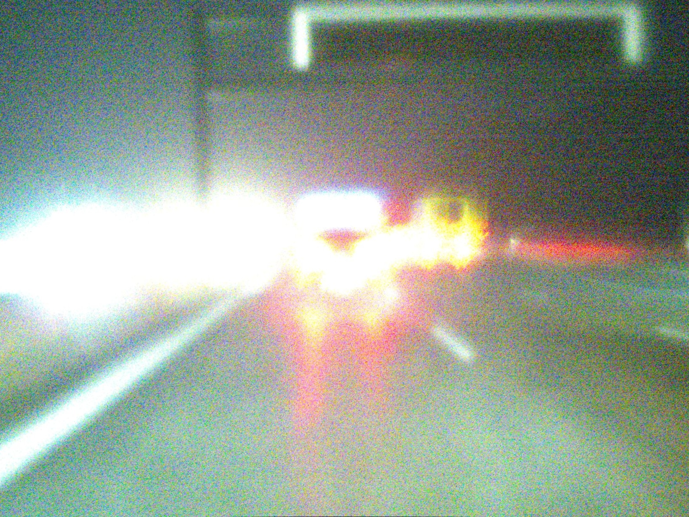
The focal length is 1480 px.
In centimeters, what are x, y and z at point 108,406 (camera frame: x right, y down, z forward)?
(-207, 130, 1299)

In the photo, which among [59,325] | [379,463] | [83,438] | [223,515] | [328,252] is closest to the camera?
[223,515]

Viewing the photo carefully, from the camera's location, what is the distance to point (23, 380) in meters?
14.1

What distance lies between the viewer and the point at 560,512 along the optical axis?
26.3 feet

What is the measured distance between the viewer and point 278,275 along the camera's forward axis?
1191 inches

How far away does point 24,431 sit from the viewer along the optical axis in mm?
11071

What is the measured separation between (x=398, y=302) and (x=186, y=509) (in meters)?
22.4

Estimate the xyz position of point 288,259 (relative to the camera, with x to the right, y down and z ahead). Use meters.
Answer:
(-1.14, 0.02, 30.15)

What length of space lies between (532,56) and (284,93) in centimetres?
923

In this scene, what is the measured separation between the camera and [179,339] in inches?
803

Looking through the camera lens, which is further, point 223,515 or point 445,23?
point 445,23

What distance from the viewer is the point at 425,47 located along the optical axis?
178ft

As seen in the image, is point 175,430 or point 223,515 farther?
point 175,430

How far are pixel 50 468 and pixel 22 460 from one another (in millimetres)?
373

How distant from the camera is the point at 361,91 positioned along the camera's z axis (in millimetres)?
54403

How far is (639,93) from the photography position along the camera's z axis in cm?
5426

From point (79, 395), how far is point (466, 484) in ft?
19.3

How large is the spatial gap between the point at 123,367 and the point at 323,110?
38.8 m

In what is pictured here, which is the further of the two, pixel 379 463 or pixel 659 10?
pixel 659 10

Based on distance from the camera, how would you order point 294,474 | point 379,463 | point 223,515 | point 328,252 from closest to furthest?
point 223,515 < point 294,474 < point 379,463 < point 328,252

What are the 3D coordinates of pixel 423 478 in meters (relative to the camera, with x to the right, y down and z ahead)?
(0.48, 1.34, 9.09)

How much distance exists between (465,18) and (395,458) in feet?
150

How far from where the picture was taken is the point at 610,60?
54390 mm
